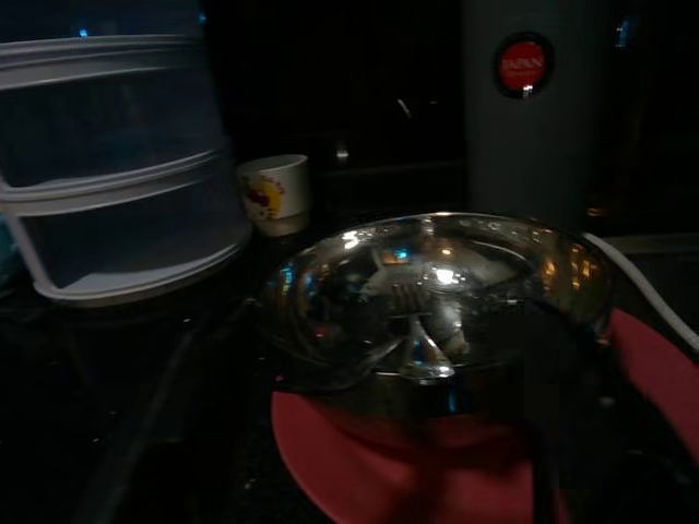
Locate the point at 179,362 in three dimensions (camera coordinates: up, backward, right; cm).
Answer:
(-1.7, -7.3, -2.9)

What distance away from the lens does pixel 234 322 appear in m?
0.087

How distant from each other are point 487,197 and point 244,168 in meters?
0.285

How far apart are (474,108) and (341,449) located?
0.309m

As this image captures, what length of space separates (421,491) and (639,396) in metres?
0.146

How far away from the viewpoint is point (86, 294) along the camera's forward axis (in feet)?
1.393

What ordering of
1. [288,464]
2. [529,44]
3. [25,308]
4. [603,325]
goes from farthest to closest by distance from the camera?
1. [25,308]
2. [529,44]
3. [288,464]
4. [603,325]

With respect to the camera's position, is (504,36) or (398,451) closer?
(398,451)

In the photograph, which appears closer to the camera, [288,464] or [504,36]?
[288,464]

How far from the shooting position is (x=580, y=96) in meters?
0.349

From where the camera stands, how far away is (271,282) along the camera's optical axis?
22.4 centimetres

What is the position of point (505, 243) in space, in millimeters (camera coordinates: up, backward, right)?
(9, -237, 81)

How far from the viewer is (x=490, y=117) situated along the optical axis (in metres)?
0.378

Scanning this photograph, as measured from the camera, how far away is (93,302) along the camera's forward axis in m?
0.426

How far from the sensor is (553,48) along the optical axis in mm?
333

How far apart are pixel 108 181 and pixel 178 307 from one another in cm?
12.8

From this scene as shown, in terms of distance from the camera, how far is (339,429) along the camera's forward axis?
0.737 feet

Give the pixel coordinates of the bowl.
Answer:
(437, 295)
